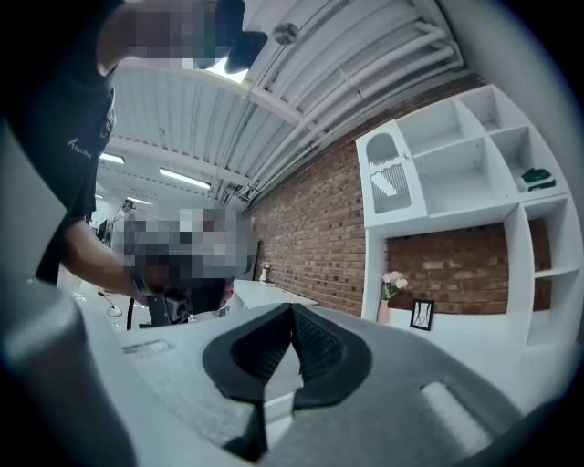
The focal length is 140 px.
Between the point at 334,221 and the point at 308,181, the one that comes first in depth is the point at 334,221.
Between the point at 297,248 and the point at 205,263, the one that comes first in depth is the point at 205,263.
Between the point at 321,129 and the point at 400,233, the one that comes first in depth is the point at 400,233.
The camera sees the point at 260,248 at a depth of 265 centimeters.
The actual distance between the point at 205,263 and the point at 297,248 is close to 159 centimeters.
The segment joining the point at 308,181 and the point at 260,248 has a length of 155 centimeters.
